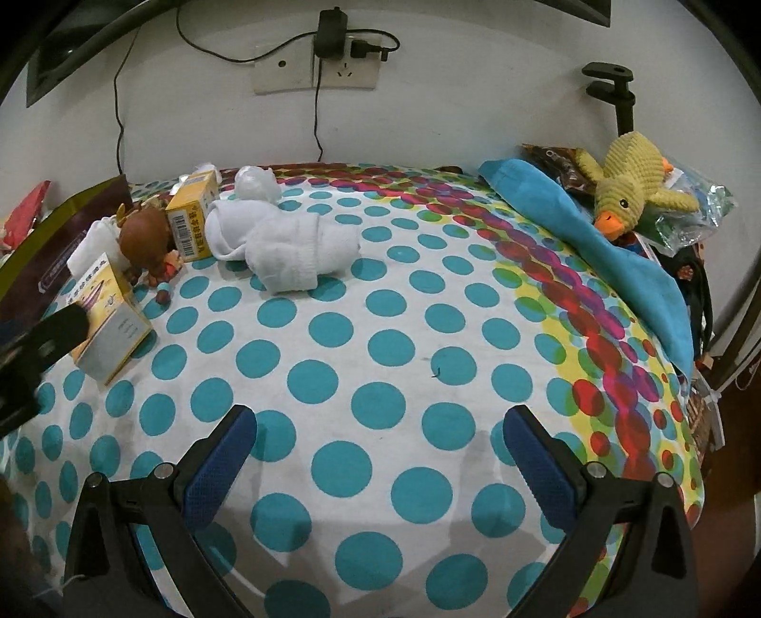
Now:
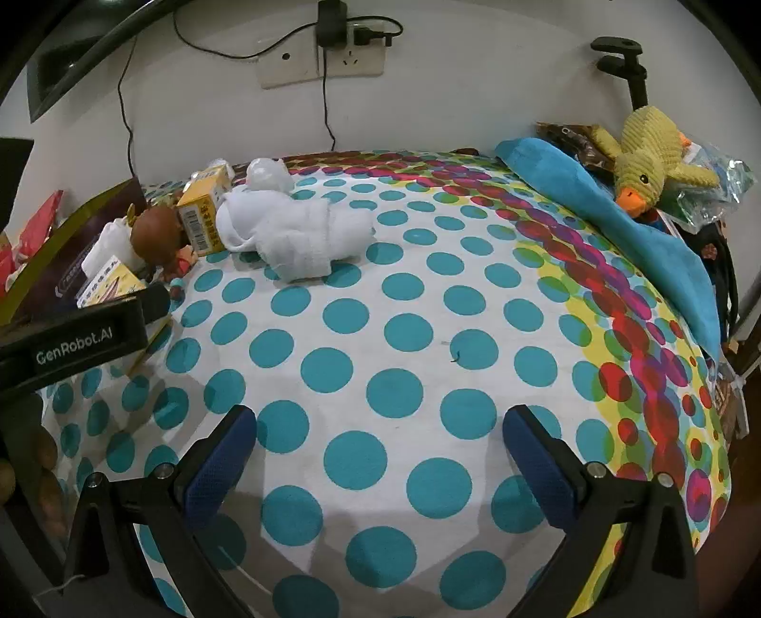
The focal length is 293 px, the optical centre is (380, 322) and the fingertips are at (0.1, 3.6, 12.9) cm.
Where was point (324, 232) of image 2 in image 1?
[312, 246]
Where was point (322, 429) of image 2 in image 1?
[308, 439]
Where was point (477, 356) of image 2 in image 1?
[456, 372]
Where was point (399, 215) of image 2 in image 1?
[383, 231]
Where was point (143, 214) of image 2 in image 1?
[132, 215]
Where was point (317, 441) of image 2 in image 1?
[304, 450]
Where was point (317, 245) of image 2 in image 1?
[305, 258]
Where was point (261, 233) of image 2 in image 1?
[250, 243]
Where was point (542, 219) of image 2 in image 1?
[522, 240]
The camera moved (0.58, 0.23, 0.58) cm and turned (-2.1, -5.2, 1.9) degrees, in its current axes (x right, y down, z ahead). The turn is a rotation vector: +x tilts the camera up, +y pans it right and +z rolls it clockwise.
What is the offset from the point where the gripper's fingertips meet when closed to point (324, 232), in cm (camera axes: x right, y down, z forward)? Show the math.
In image 1: (312, 246)
Lens distortion: small
With the camera's turn undone = (312, 246) rotated by (2.1, 5.2, -1.9) degrees = (336, 238)
Disparity in x = 336 - 324 = 12 px
Pixels from centre = 336 - 380 = -44 px
Depth = (focal length * move right - pixels from centre * move ahead) / disparity = (293 * 0.58 - (-44) * 0.58) / 12 = (169.94 - (-25.52)) / 12 = 195.46 / 12 = 16.3 cm
Right of the camera ≈ -3.3 cm
Down from the camera ≈ -5.3 cm
Offset = (right, down, depth) - fingertips = (-3.3, -5.3, 16.3) - (0.1, 3.6, 12.9) = (-3.4, -8.9, 3.4) cm
If I closed now, would that point be between the fingertips? no
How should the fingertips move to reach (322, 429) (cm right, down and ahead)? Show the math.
In image 1: (308, 439)
Lens distortion: too large to triangulate
Depth ≈ 11.3 cm
Right of the camera ≈ -2.4 cm
Down from the camera ≈ 4.4 cm
Offset = (right, down, depth) - fingertips = (-2.4, 4.4, 11.3) - (0.1, 3.6, 12.9) = (-2.5, 0.8, -1.6) cm
If I closed now, would that point be between the fingertips? maybe
